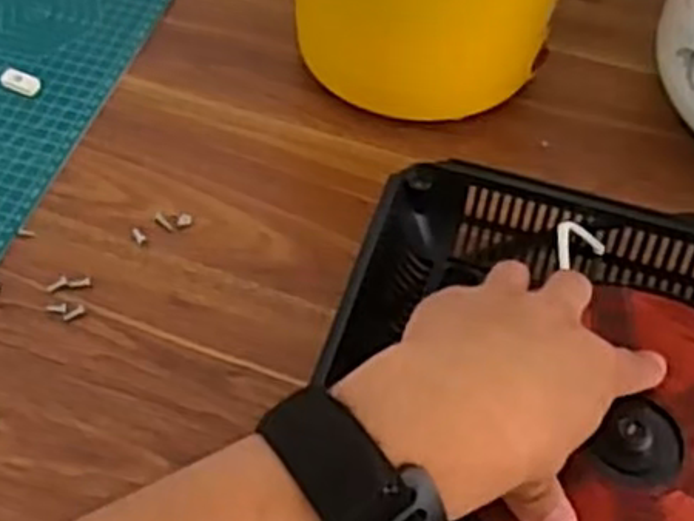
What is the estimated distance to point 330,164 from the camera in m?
0.57

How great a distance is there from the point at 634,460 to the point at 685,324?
7.7 centimetres

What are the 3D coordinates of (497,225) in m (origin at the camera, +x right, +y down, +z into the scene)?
(0.080, -0.019, 0.519)

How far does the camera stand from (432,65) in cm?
56.2

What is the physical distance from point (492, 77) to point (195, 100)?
7.32 inches

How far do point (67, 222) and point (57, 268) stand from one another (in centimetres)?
3.3

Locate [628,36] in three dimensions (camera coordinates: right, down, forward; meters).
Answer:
(0.182, -0.147, 0.634)

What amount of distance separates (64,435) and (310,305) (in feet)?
0.47

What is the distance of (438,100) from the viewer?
1.903 feet

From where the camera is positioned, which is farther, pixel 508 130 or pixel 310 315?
pixel 508 130

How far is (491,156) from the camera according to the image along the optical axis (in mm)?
586

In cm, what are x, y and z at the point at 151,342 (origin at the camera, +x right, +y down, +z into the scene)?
(-10.2, 4.3, 49.3)

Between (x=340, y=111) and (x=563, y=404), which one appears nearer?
(x=563, y=404)

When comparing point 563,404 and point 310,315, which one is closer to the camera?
point 563,404

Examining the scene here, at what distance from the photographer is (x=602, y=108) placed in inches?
23.81

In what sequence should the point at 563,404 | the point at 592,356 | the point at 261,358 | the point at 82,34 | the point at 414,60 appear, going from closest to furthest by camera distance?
the point at 563,404
the point at 592,356
the point at 261,358
the point at 414,60
the point at 82,34

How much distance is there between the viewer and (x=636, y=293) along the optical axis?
463 millimetres

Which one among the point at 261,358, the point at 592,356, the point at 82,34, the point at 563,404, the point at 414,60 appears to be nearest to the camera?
the point at 563,404

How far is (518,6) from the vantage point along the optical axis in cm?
54.6

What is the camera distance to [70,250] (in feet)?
1.72

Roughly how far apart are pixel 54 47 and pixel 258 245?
0.732ft

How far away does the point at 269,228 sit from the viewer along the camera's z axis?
53.7 centimetres

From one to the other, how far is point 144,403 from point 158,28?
289 millimetres
